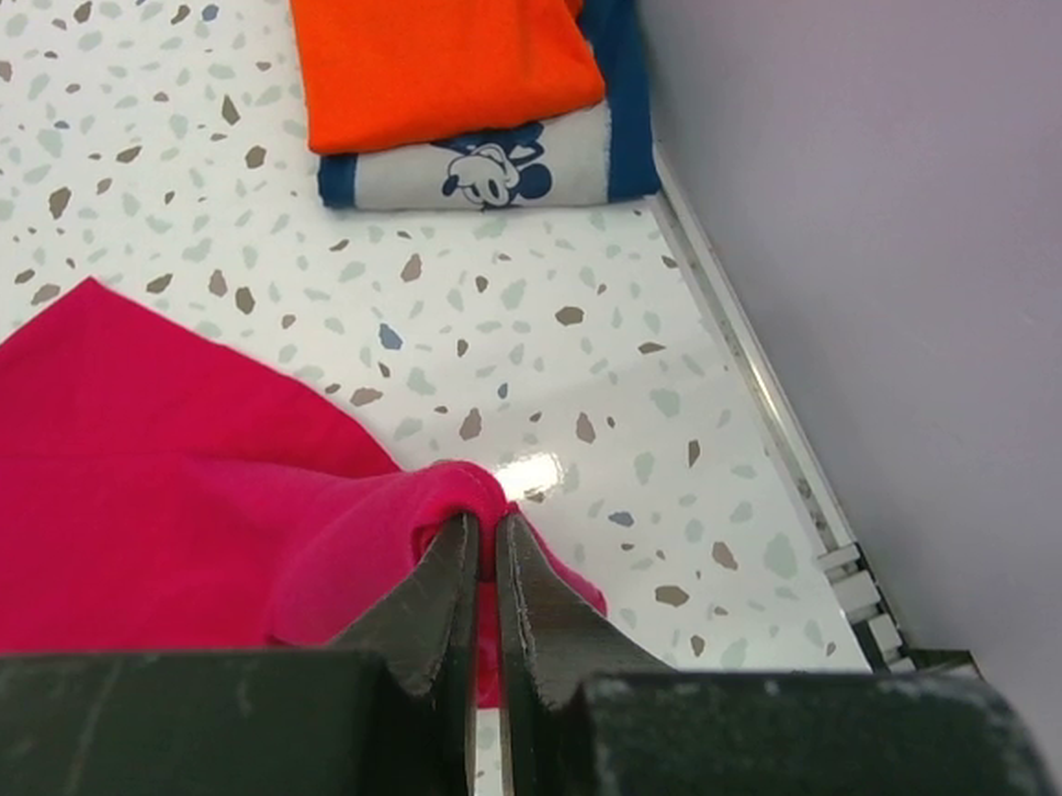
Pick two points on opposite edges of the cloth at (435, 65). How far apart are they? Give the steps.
True span ≈ 19.4 cm
Opposite edges: (301, 72), (591, 59)
Span in the image = sqrt((591 - 301)^2 + (72 - 59)^2) = 290 px
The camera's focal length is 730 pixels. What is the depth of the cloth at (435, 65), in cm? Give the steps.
Depth = focal length * true span / span in the image = 730 * 19.4 / 290 = 48.8 cm
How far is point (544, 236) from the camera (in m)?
0.509
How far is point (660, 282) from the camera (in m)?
0.502
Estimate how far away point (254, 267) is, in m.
0.496
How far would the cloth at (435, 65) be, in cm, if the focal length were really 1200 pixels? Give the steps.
Depth = focal length * true span / span in the image = 1200 * 19.4 / 290 = 80.3 cm
